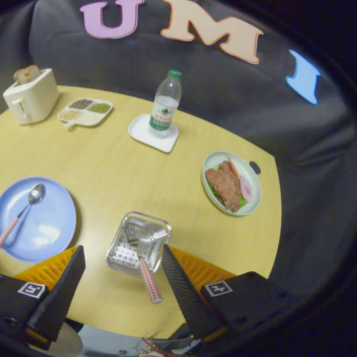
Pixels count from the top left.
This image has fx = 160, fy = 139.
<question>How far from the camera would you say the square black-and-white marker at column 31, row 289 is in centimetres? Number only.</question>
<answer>3.8</answer>
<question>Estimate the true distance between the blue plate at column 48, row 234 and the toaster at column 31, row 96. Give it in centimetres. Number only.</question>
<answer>44.1</answer>
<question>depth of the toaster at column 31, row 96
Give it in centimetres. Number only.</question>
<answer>26.7</answer>
